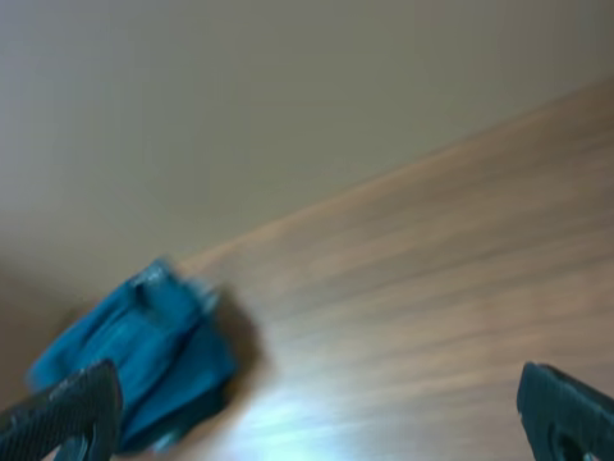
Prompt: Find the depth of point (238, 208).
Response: Approx. 78.3 cm.

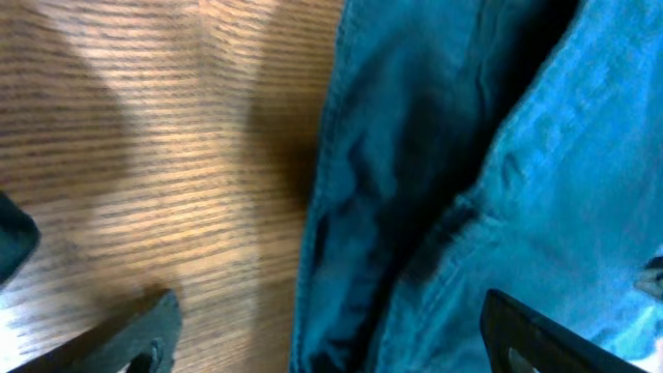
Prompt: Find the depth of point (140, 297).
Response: Approx. 9.8 cm.

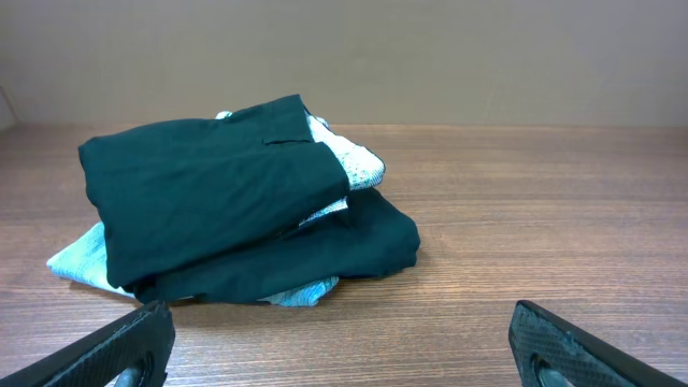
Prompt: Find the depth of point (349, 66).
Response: Approx. 55.0 cm.

